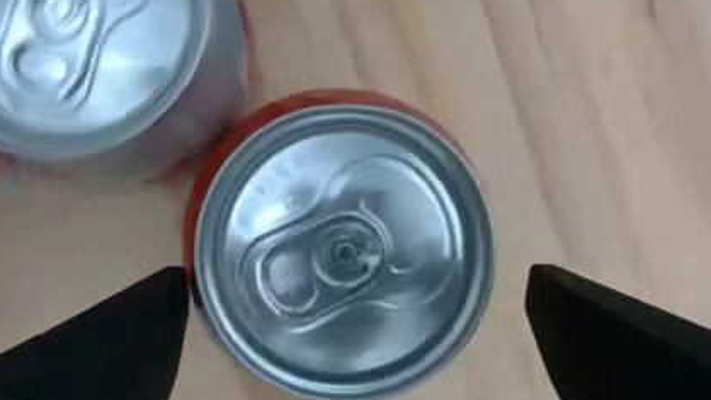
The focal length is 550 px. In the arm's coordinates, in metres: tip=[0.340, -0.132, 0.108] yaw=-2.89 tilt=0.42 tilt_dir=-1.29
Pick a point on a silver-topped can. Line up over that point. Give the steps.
Silver-topped can: pixel (341, 235)
Spot straight below the gripper: (363, 282)
Offset right in the picture ~ -0.005 m
Offset up in the picture ~ 0.009 m
Picture right, in the arm's axes = (cos(yaw), sin(yaw)) = (cos(-2.89), sin(-2.89)) = (-0.969, -0.249)
Picture up, in the arm's axes = (-sin(yaw), cos(yaw)) = (0.249, -0.969)
Move = offset right * picture right + offset up * picture up = -0.005 * (-0.969, -0.249) + 0.009 * (0.249, -0.969) = (0.007, -0.007) m
Target = tip + move = (0.340, -0.132) + (0.007, -0.007) = (0.347, -0.139) m
Distance to move = sqrt(0.007**2 + (-0.007)**2) = 0.010 m
Lined up to begin with (within 0.02 m)? 0.010 < 0.02, so yes
